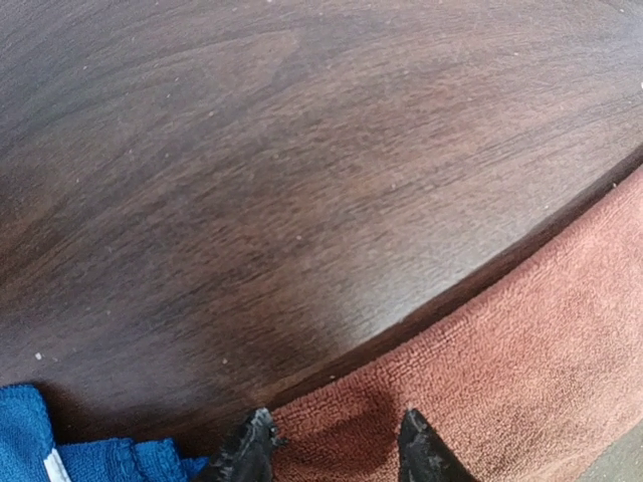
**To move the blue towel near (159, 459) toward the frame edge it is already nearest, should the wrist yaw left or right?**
Right.

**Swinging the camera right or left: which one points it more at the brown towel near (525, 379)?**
Right.

